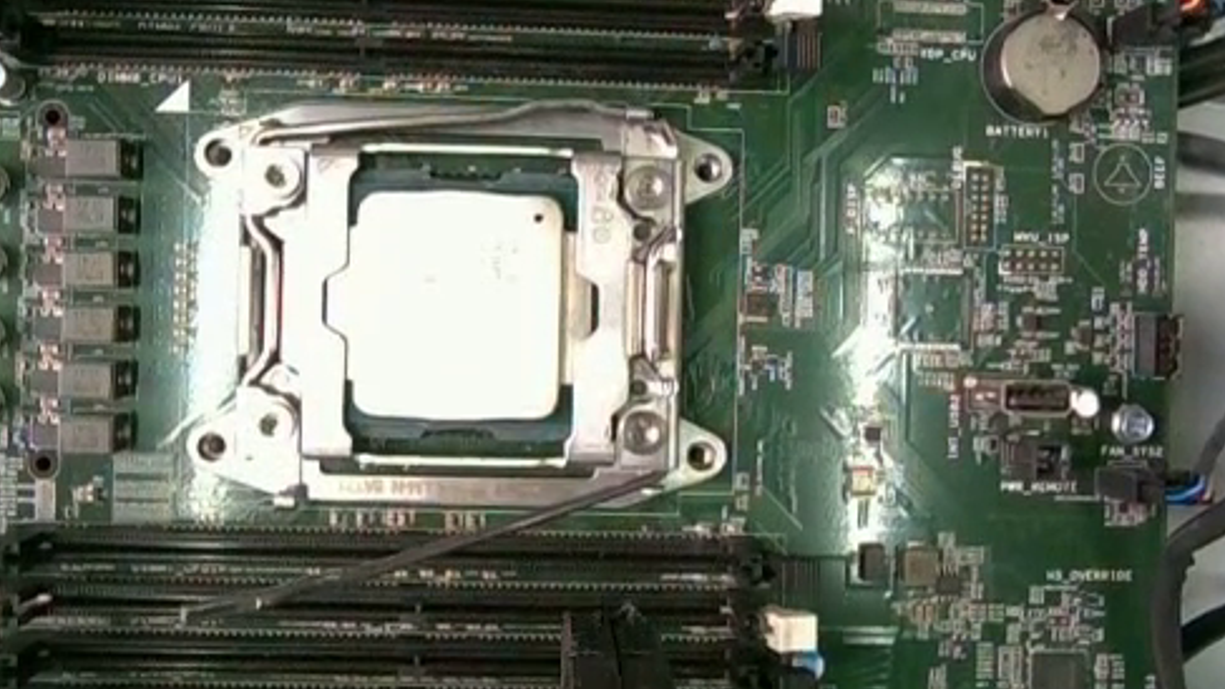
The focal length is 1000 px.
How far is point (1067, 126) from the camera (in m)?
0.199
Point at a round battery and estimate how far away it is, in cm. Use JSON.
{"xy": [1047, 61], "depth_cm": 19.2}
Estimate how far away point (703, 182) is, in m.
0.194
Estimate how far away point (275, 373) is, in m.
0.188
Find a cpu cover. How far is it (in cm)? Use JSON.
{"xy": [270, 295], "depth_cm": 18.6}
